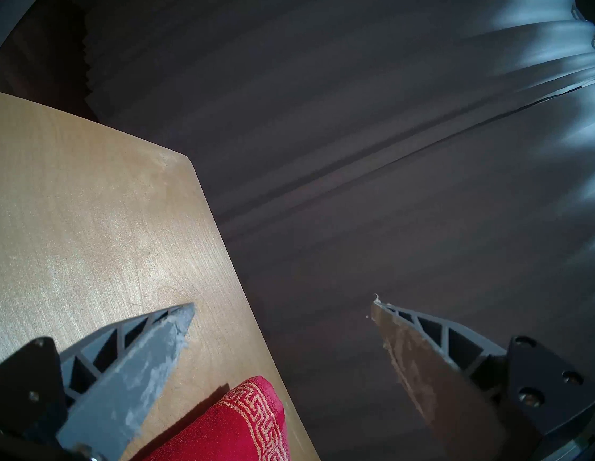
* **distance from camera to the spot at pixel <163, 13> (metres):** 1.072
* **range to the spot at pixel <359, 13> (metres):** 0.928
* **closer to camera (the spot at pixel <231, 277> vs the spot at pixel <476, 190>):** spot at pixel <231, 277>
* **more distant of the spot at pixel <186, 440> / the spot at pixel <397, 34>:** spot at pixel <397, 34>
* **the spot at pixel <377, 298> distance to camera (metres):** 0.954
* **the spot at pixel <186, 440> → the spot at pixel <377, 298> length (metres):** 0.869
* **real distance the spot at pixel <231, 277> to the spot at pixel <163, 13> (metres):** 1.425
